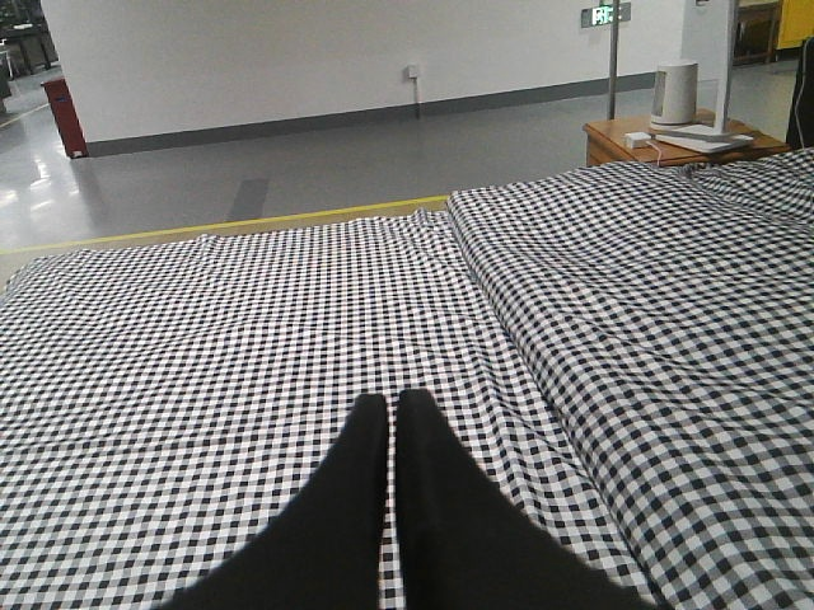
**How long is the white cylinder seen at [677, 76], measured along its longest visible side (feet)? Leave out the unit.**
0.6

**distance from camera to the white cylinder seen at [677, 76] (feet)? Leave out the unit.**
5.9

